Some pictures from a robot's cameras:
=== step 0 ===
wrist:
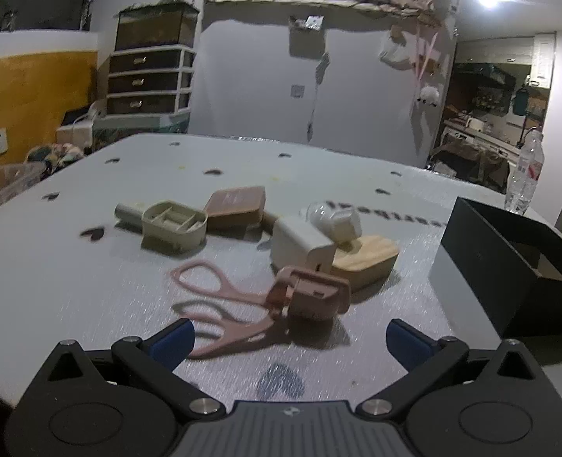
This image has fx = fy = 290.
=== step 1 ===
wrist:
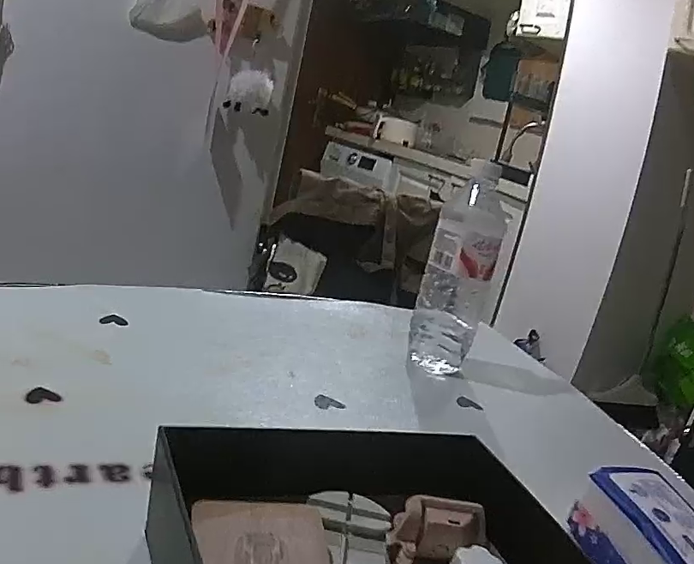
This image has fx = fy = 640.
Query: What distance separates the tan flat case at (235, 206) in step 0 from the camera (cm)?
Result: 30 centimeters
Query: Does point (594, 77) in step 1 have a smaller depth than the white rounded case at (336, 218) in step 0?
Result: no
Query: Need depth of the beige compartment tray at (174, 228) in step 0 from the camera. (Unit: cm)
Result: 26 centimeters
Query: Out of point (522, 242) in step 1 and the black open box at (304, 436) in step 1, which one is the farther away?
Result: point (522, 242) in step 1
